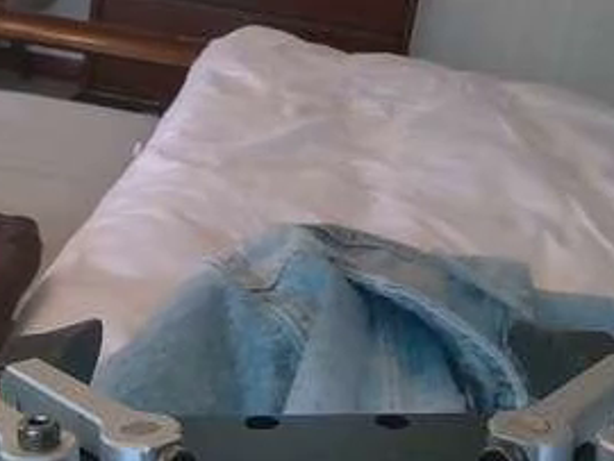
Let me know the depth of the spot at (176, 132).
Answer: 0.97m.
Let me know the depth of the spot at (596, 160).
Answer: 1.24m.
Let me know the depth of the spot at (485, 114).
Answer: 1.33m.
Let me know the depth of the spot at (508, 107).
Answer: 1.46m.
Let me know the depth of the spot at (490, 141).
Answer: 1.17m.
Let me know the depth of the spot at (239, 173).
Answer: 0.86m.
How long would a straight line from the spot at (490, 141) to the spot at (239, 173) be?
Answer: Around 0.44m, point to point.
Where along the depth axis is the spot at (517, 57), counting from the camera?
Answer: The camera is 3.69m from the spot at (517, 57).
